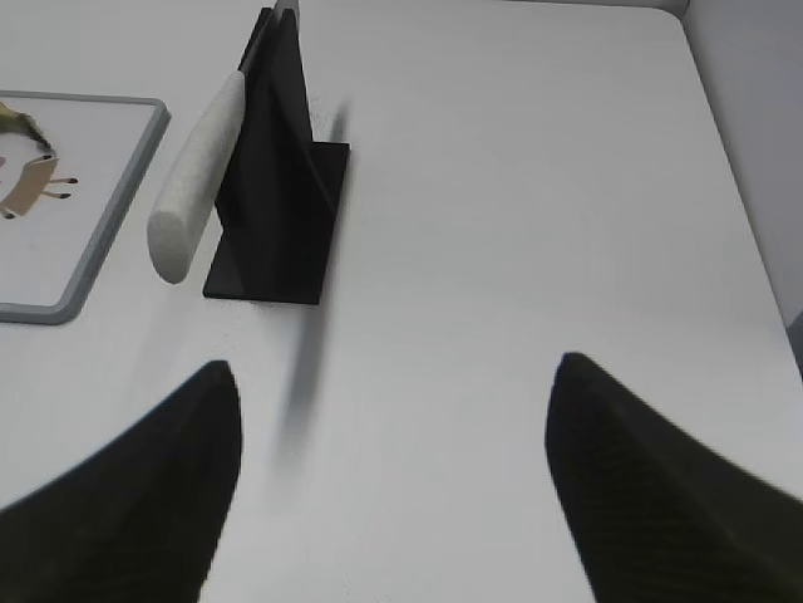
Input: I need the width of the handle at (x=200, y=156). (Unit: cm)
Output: 2.3 centimeters, roughly.
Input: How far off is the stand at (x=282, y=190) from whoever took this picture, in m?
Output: It's 0.406 meters away.
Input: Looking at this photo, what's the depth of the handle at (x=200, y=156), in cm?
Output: Maybe 28.5 centimeters.
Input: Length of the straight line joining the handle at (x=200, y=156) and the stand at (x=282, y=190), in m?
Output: It comes to 0.122 meters.
